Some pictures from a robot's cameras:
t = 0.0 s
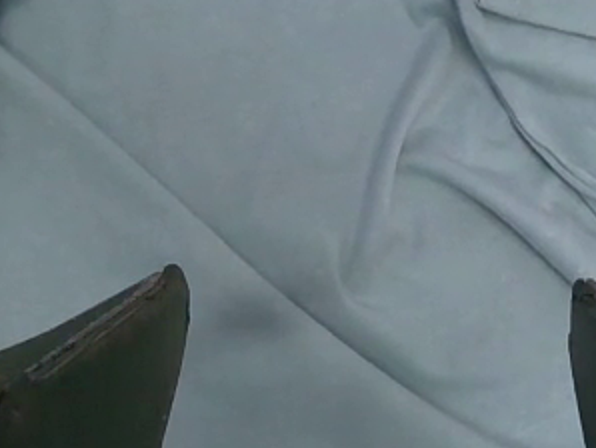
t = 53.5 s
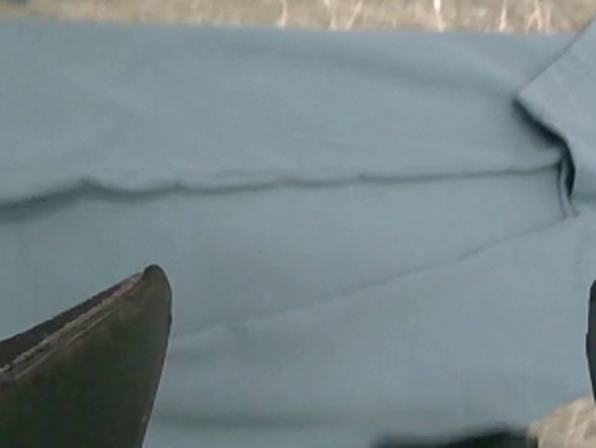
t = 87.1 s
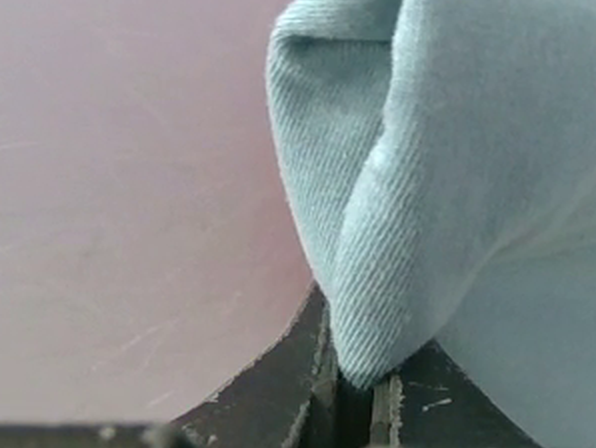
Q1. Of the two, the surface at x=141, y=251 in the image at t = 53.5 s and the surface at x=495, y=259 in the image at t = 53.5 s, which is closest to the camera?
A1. The surface at x=141, y=251 in the image at t = 53.5 s.

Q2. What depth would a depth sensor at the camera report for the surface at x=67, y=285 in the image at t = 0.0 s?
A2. Approx. 291 mm.

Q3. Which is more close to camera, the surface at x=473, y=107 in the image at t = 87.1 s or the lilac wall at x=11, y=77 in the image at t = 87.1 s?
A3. The surface at x=473, y=107 in the image at t = 87.1 s.

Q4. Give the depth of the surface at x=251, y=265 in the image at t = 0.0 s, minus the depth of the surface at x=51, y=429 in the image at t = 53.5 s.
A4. 206 mm.

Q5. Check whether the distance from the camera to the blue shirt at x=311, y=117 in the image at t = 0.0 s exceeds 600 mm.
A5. No.

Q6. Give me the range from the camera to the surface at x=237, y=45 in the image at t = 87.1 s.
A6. Approx. 447 mm.

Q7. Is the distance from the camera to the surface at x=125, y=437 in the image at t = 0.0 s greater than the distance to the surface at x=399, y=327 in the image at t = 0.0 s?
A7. No.

